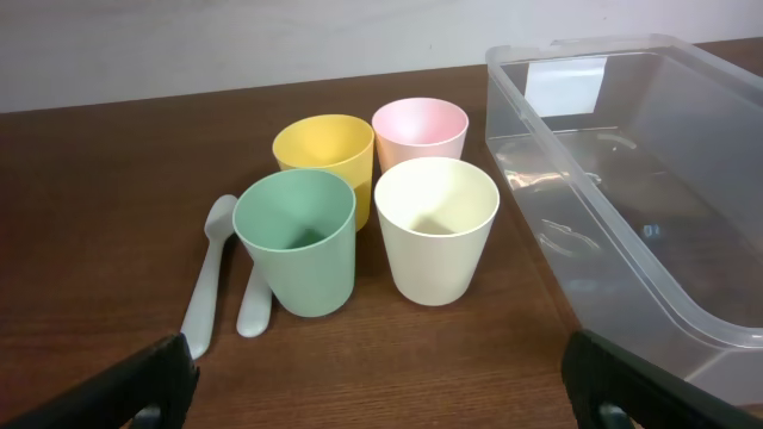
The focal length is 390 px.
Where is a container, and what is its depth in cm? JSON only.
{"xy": [624, 135], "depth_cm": 42.4}
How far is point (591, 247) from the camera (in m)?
0.23
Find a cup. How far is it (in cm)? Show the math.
Position in the image: (295, 209)
Endpoints: (292, 312), (295, 169)
Span in pixels = √((295 − 292)² + (312 − 169)²) = 143 px
Real span ≈ 9.8 cm
Distance from the camera = focal length × real span / span in pixels = 390 × 9.8 / 143 = 26.7 cm
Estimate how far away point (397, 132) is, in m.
0.34
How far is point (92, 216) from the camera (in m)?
0.38
